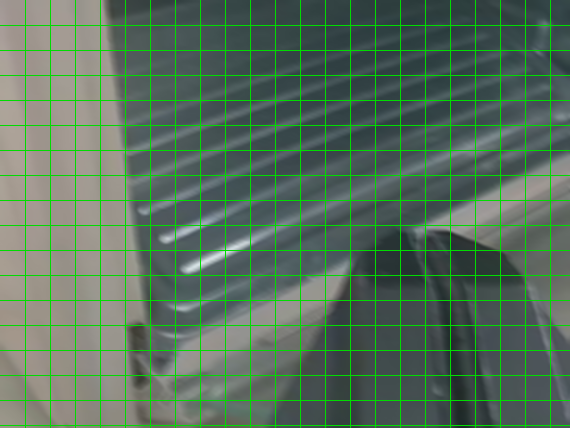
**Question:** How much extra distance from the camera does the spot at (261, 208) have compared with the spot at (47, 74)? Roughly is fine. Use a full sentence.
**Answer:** The extra depth of the spot at (261, 208) over the spot at (47, 74) is 11 cm.

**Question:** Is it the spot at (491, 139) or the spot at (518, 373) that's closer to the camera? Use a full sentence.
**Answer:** The nearer to the camera, of the spot at (491, 139) and the spot at (518, 373), is the spot at (518, 373).

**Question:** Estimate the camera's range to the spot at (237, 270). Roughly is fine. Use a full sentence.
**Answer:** The z-distance from the camera to the spot at (237, 270) is 25 cm.

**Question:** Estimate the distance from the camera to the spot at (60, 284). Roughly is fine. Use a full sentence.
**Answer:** From the lens, the spot at (60, 284) is about 19 cm away.

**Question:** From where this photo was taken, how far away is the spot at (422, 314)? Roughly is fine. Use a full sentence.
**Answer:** The picture puts the spot at (422, 314) at a depth of 7 cm.

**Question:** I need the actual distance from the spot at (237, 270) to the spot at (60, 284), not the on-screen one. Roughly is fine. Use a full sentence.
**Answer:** The straight-line distance between the spot at (237, 270) and the spot at (60, 284) is 7 cm.

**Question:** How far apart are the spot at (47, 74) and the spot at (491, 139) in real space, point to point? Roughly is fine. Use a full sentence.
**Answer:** The Euclidean distance from the spot at (47, 74) to the spot at (491, 139) measures 20 cm.

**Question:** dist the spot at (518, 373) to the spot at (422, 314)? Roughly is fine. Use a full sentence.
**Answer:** The direct distance between the spot at (518, 373) and the spot at (422, 314) works out to 1 cm.

